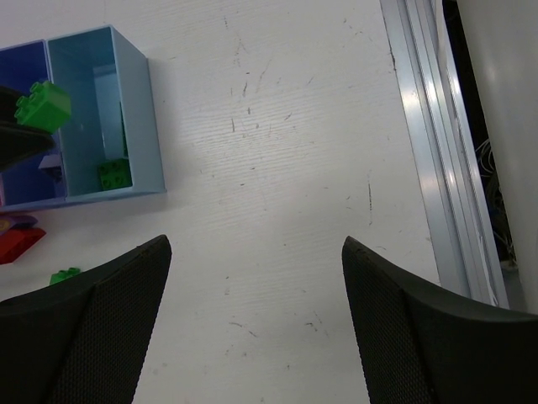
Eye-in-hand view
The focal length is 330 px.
[request] I'm about to grab the green lego at pixel (x=45, y=109). How wide is it?
[reply] 4.2 centimeters
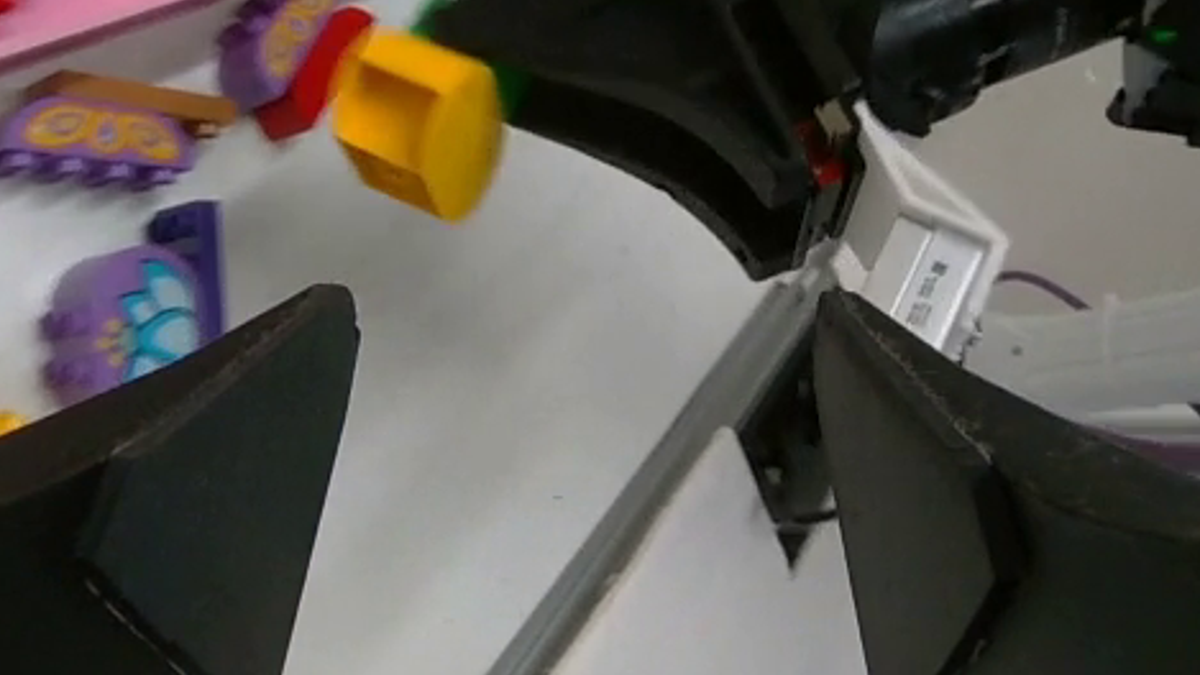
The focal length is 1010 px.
[request] I'm about to grab the yellow oval lego at pixel (x=415, y=106). How wide is it?
[reply] 5.3 centimeters
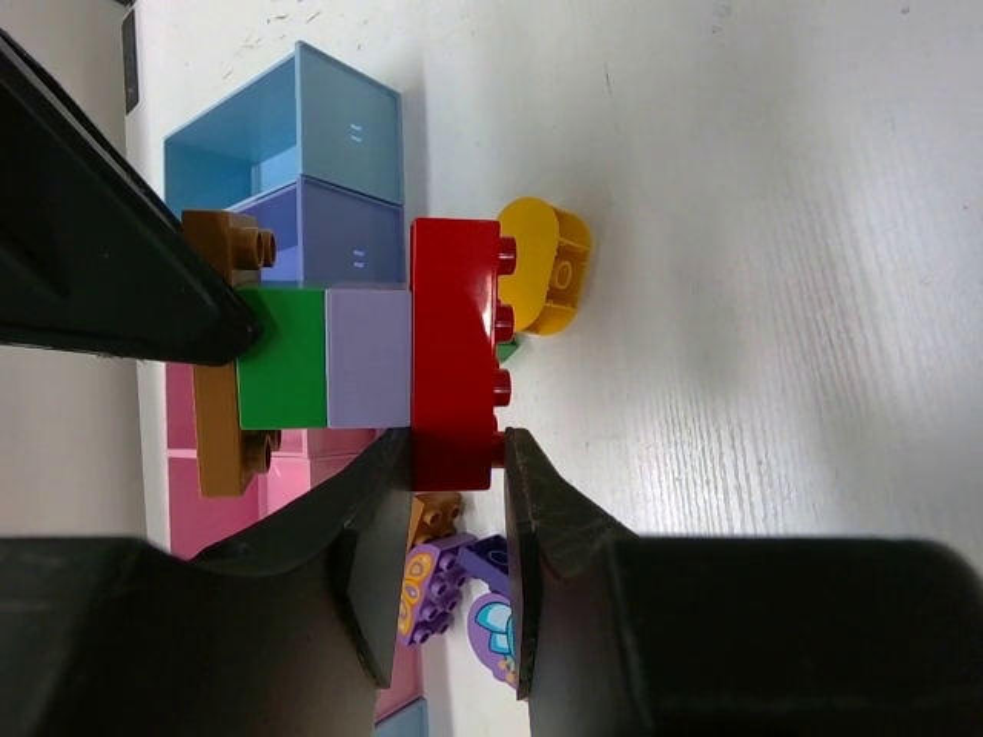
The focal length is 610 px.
[request] I'm about to grab the lilac block at pixel (x=366, y=323). How wide is it?
[reply] 1.8 centimeters
